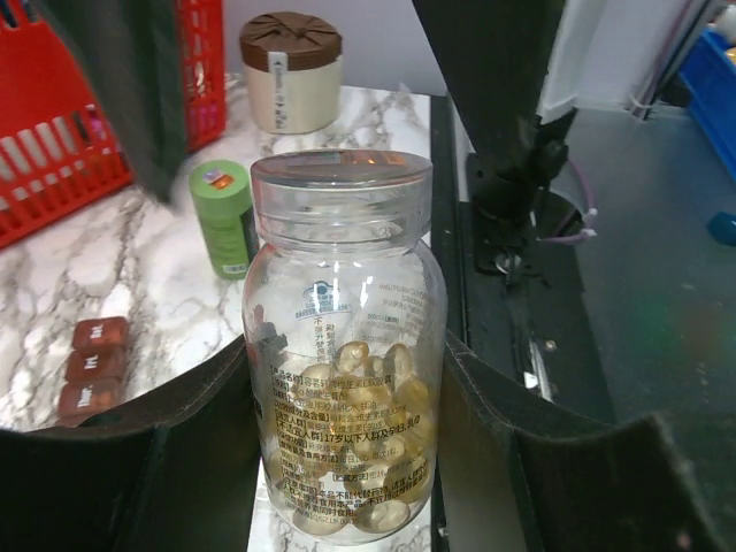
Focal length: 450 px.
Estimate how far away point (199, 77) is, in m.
0.503
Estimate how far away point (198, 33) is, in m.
0.465
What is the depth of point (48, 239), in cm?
45.2
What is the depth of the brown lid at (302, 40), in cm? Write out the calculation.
Real size ≈ 11.8 cm
Opposite edges: (241, 42), (341, 39)
Size in the image = sqrt((341 - 241)^2 + (42 - 39)^2) = 100 px
Depth = focal length * real size / size in the image = 450 * 11.8 / 100 = 53.1 cm
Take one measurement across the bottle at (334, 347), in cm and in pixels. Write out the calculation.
Real size ≈ 4.7 cm
Opposite edges: (247, 347), (443, 347)
Size in the image = 443 - 247 = 196 px
